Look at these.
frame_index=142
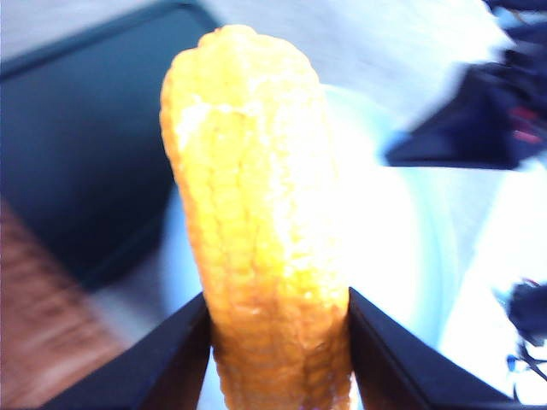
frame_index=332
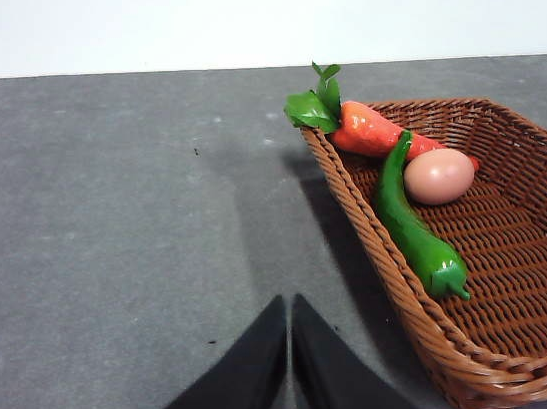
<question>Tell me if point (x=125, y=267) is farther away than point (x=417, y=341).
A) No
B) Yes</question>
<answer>B</answer>
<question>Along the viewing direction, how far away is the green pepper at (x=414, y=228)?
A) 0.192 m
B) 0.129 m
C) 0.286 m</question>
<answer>C</answer>
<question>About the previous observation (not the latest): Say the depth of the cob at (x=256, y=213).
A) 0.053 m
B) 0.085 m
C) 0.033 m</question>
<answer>B</answer>
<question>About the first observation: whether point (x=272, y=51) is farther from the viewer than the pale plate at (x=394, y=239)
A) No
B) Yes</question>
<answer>A</answer>
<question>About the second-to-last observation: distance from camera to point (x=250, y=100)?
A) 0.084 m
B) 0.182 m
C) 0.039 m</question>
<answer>A</answer>
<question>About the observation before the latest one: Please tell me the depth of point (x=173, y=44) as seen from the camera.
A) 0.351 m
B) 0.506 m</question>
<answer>A</answer>
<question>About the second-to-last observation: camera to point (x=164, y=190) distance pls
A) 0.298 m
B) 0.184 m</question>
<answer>A</answer>
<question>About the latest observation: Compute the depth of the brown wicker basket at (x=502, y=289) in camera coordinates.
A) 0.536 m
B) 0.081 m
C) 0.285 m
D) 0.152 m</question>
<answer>C</answer>
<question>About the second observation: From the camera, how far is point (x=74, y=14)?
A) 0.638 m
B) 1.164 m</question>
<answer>A</answer>
